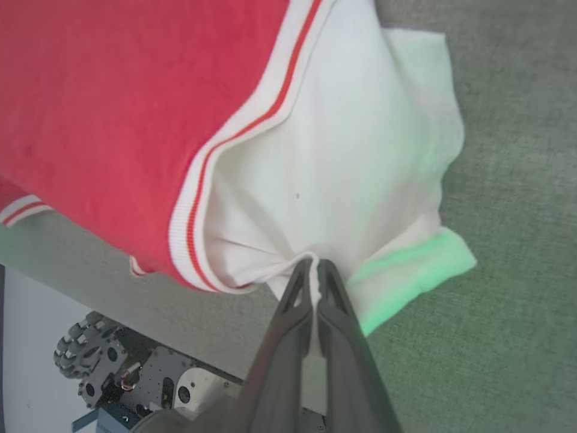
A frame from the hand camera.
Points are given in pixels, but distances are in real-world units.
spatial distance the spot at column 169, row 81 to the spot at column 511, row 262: 16.8 centimeters
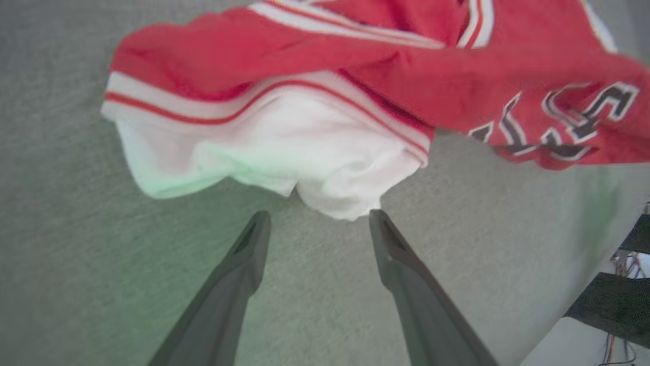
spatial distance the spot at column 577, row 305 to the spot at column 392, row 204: 34.6 centimeters
